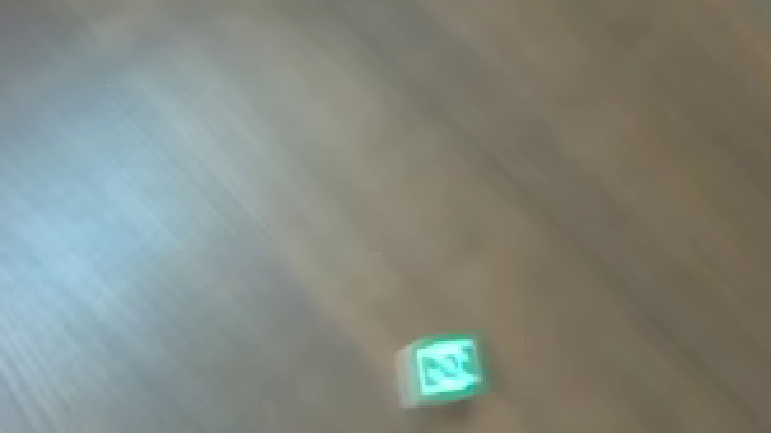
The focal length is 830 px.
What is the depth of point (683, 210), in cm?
52.3
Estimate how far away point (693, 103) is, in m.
0.556
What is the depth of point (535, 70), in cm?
52.8
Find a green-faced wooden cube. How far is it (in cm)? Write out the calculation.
Pixel: (441, 360)
Edges: (434, 336), (447, 401)
Apparent span = √((447 − 434)² + (401 − 336)²) = 66 px
Physical span ≈ 3.3 cm
Depth = focal length × physical span / apparent span = 830 × 3.3 / 66 = 41.5 cm
